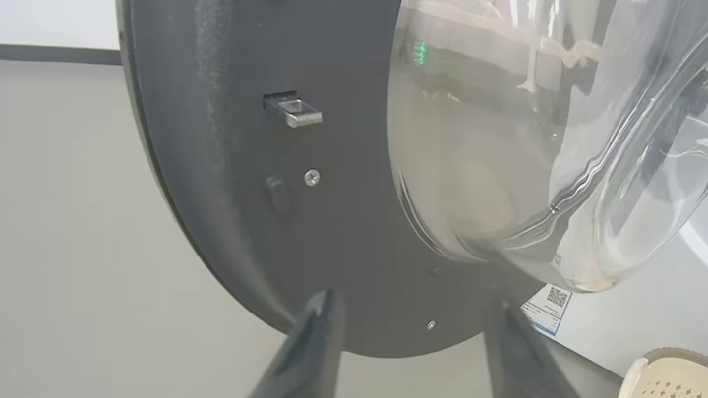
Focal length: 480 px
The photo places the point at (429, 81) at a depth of 21.0 cm.
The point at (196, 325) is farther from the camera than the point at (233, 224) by 49.6 cm.
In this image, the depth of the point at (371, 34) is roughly 19.2 cm.
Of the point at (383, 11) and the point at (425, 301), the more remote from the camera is the point at (425, 301).
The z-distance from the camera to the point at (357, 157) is 21.6 cm.
